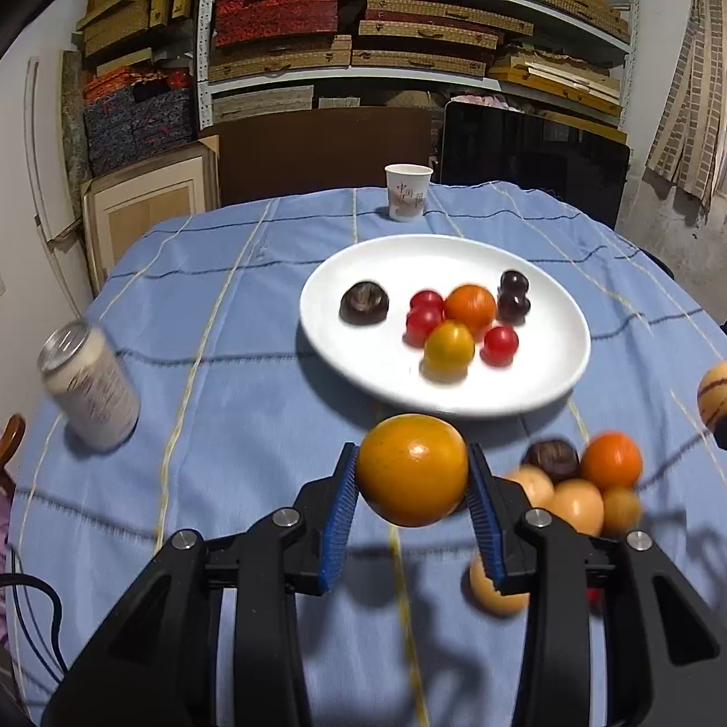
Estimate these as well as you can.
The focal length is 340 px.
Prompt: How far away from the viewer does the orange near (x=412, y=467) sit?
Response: About 9.4 centimetres

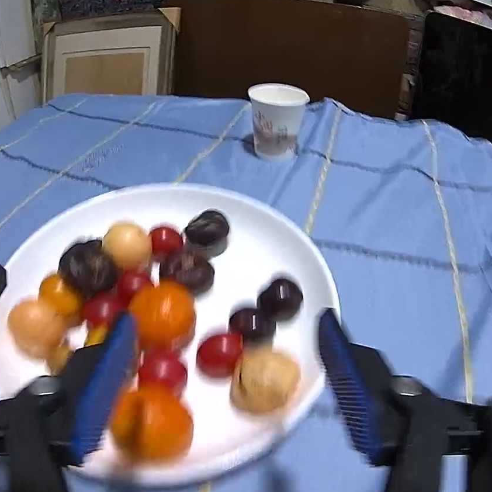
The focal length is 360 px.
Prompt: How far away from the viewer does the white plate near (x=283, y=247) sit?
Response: About 28.8 centimetres

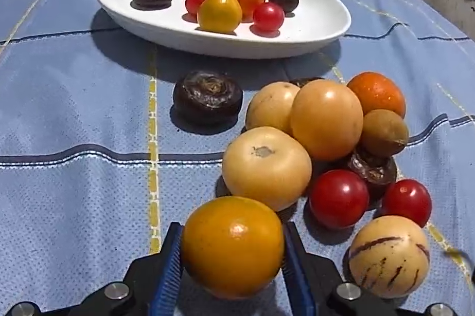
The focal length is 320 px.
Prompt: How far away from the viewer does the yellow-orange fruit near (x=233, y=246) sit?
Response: About 9.5 centimetres

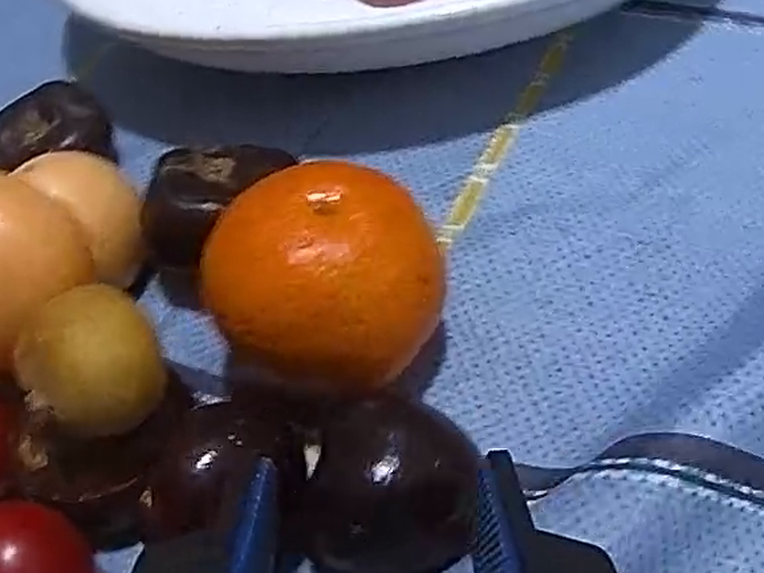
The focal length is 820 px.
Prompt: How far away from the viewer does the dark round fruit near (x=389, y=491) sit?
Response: About 12.5 centimetres

